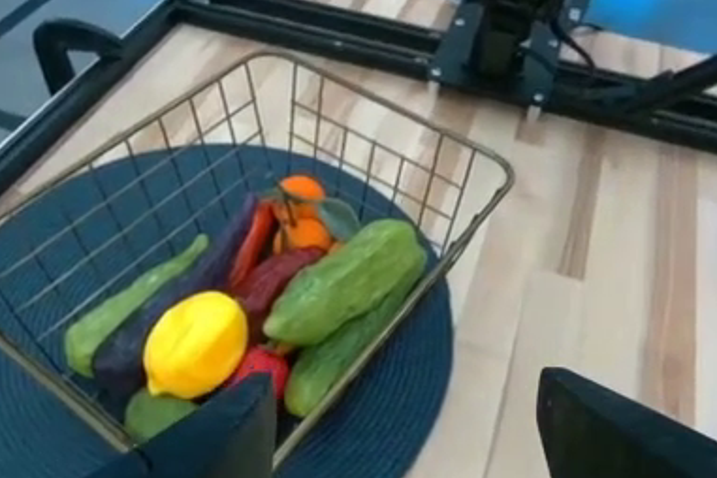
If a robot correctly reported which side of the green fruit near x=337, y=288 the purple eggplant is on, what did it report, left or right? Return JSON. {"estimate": "left"}
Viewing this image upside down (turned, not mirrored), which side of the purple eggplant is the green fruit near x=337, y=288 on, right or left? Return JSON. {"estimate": "left"}
